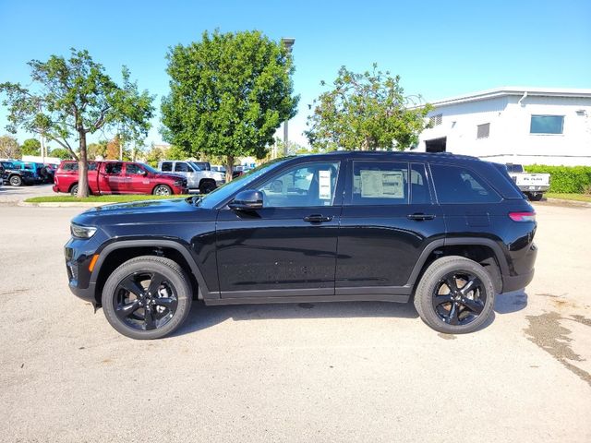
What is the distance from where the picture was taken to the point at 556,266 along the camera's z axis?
659cm

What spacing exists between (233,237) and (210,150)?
15.5 meters

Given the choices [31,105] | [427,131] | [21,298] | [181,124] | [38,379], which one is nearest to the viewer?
[38,379]

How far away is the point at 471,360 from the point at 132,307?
122 inches

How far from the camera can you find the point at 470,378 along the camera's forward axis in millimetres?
3096

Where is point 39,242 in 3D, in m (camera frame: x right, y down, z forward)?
(-5.24, 0.42, 7.97)

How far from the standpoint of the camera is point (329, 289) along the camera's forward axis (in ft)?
12.5

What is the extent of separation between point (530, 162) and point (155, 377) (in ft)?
85.9

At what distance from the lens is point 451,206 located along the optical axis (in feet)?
12.8

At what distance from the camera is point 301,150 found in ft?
134

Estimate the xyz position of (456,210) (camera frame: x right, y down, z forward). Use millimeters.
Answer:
(1612, -106, 3896)

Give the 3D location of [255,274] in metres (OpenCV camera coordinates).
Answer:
(-0.38, 0.50, 3.70)

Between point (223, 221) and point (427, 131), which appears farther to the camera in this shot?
point (427, 131)

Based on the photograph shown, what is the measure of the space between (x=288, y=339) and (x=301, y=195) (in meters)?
1.40

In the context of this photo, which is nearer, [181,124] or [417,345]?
[417,345]

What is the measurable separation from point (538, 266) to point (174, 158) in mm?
57994

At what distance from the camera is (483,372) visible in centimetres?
320

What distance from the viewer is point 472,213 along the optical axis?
3.91m

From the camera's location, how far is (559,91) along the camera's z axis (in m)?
22.9

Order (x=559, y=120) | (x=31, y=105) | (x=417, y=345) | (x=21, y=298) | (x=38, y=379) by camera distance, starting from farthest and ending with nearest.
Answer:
(x=559, y=120), (x=31, y=105), (x=21, y=298), (x=417, y=345), (x=38, y=379)

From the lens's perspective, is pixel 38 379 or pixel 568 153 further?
pixel 568 153

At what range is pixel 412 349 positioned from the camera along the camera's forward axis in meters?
3.59

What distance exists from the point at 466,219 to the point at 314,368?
2.09 m
